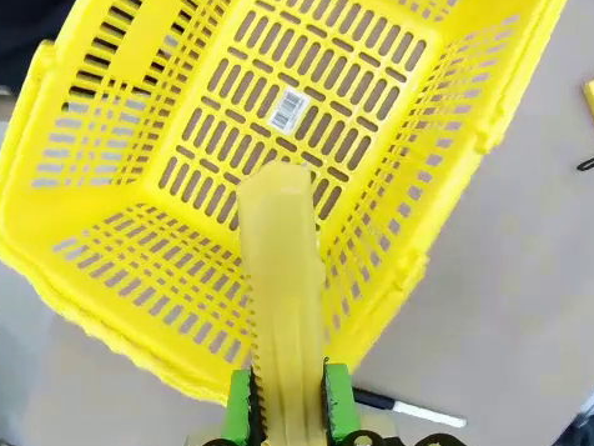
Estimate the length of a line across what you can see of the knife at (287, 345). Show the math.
Physical span ≈ 2.1 cm
Edge pixels: (254, 349), (323, 341)
Span in the image = √((323 − 254)² + (349 − 341)²) = 69 px
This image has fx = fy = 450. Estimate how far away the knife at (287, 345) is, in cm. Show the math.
Depth = focal length × physical span ÷ span in the image = 450 × 2.1 ÷ 69 = 13.7 cm
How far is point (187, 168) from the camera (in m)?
0.436
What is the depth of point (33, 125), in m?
0.260
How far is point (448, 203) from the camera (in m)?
0.227
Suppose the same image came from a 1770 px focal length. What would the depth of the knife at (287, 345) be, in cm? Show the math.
Depth = focal length × physical span ÷ span in the image = 1770 × 2.1 ÷ 69 = 53.9 cm
